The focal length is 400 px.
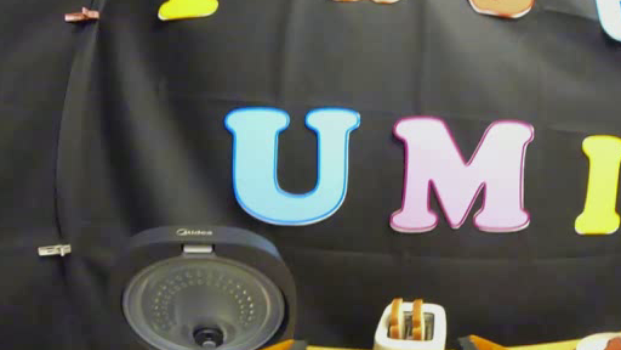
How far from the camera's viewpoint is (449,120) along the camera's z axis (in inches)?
35.57

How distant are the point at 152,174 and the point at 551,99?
107.8cm

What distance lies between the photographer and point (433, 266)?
2.993ft

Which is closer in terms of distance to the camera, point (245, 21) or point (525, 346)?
point (525, 346)

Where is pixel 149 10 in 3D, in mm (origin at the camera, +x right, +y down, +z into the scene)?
(-528, -561, 1053)

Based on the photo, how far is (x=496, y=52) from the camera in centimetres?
87.8

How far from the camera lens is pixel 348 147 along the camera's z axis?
0.95 meters

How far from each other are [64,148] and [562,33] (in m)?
1.44

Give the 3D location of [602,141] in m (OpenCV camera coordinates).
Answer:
(0.754, -0.098, 0.819)

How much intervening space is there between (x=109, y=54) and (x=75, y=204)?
0.50 m

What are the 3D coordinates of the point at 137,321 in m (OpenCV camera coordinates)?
(-0.228, 0.205, 0.431)

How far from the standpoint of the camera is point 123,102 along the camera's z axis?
1.02 metres

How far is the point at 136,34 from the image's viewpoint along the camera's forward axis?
1041 mm

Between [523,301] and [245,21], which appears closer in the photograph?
[523,301]

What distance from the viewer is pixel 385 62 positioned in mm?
940

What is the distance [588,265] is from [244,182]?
37.42 inches

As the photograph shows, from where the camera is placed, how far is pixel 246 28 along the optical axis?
101.3 cm

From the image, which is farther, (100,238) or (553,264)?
(100,238)

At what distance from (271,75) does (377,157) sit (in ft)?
1.20

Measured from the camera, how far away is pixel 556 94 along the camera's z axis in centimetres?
84.5

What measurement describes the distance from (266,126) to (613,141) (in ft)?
3.03
